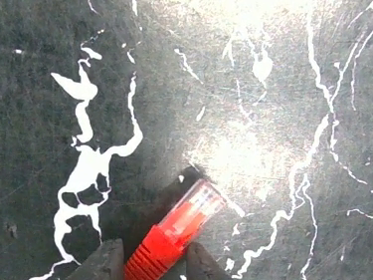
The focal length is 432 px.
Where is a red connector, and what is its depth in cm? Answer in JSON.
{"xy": [173, 235], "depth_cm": 14.1}
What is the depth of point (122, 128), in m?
0.135
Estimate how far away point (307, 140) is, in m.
0.144
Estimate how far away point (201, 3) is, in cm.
12.5
